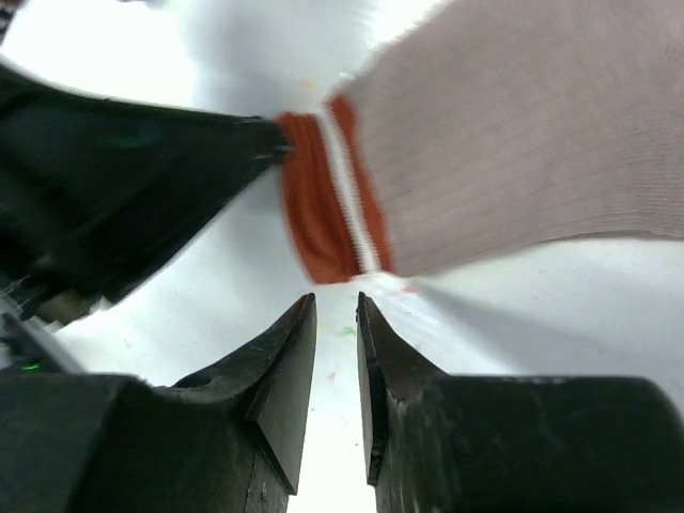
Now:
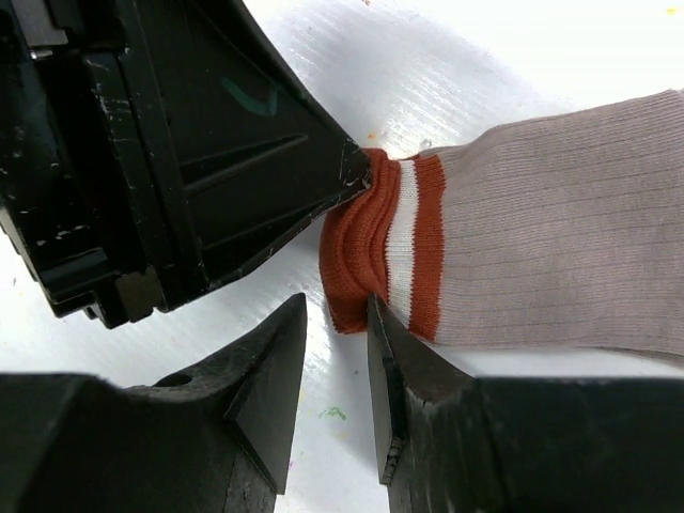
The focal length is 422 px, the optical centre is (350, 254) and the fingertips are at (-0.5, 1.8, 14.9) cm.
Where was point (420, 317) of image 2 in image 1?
[380, 257]
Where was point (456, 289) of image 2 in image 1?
[399, 220]
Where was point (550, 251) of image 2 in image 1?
[469, 157]
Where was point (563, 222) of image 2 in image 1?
[474, 122]
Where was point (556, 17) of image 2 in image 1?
out of view
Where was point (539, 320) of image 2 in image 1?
[478, 229]
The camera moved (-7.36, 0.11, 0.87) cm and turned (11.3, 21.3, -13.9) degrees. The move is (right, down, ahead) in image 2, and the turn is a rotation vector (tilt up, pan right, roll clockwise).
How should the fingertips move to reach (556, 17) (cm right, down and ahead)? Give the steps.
Match in image 1: out of view, so can't triangulate
Depth ≈ 14.9 cm
Right of the camera ≈ 7.4 cm
Down from the camera ≈ -8.5 cm
From the fingertips = (right, down, depth) − fingertips = (7.4, -8.5, 14.9) − (-0.5, 1.8, 14.9) = (7.9, -10.3, 0.0) cm
Between the fingers? no
